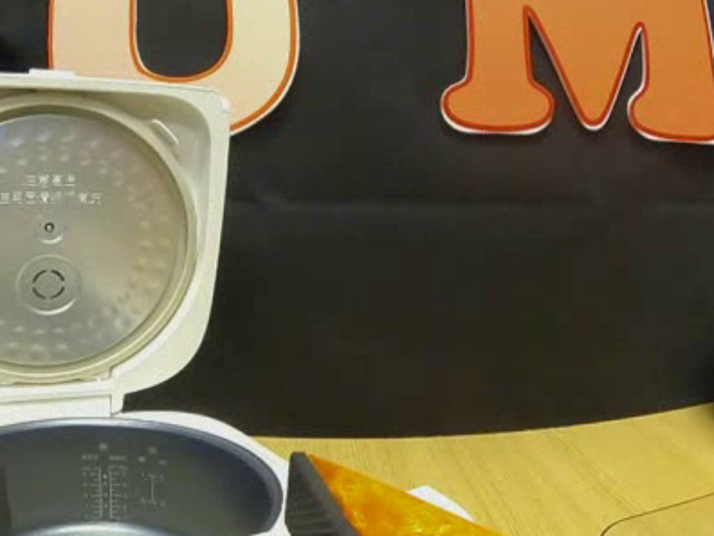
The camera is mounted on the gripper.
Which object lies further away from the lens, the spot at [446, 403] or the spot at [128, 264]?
Farther: the spot at [446, 403]

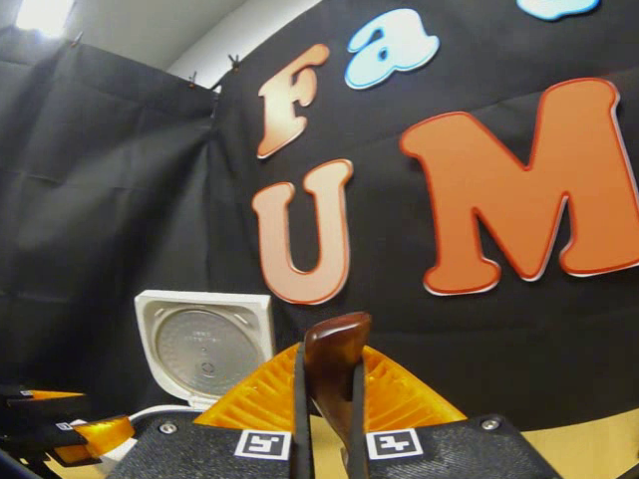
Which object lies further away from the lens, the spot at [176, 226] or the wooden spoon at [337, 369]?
Farther: the spot at [176, 226]

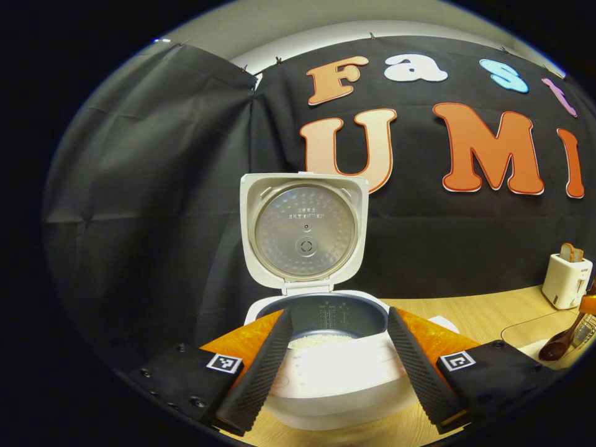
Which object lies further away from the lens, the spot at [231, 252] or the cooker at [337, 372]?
Farther: the spot at [231, 252]

